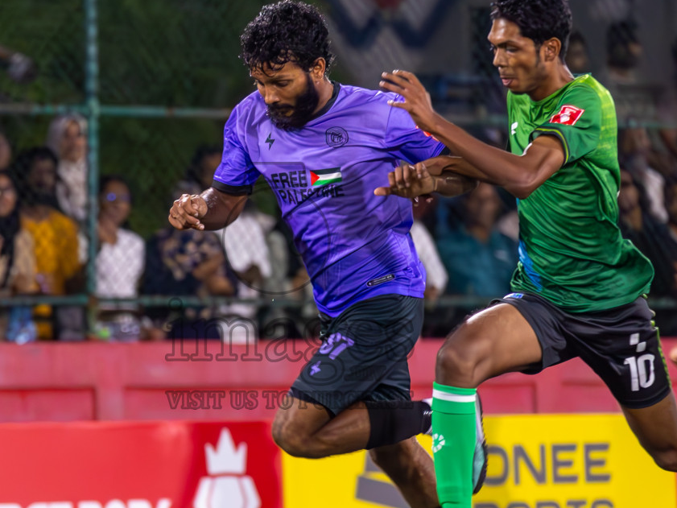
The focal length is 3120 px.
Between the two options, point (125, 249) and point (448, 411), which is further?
point (125, 249)

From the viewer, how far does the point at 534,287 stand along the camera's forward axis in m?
11.0

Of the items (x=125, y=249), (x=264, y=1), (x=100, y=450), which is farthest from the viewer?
(x=264, y=1)

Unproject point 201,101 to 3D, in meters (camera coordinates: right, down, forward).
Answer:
(-1.22, -1.35, 27.75)

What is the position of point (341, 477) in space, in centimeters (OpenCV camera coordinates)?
(2, 117, 1624)

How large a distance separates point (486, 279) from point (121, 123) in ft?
23.4

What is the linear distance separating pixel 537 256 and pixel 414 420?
73cm

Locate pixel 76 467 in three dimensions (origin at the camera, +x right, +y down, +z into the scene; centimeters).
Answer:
(-133, 108, 1578)

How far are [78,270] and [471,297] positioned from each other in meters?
2.57

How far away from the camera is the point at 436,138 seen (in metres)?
9.78

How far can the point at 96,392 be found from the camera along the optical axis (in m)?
18.1

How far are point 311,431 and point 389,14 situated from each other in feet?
49.9

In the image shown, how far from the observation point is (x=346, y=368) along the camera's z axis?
35.6 feet

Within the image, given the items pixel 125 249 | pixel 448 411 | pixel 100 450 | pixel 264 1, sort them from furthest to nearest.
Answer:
pixel 264 1, pixel 125 249, pixel 100 450, pixel 448 411

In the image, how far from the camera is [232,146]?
11.4 m

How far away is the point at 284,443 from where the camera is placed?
10945 millimetres

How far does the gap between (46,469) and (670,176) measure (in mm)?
7242

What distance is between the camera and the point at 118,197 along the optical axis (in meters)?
19.9

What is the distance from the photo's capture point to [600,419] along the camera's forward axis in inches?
666

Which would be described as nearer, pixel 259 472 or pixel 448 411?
pixel 448 411

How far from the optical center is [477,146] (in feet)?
31.8

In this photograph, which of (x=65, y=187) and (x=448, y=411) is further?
(x=65, y=187)

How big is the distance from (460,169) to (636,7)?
51.8ft
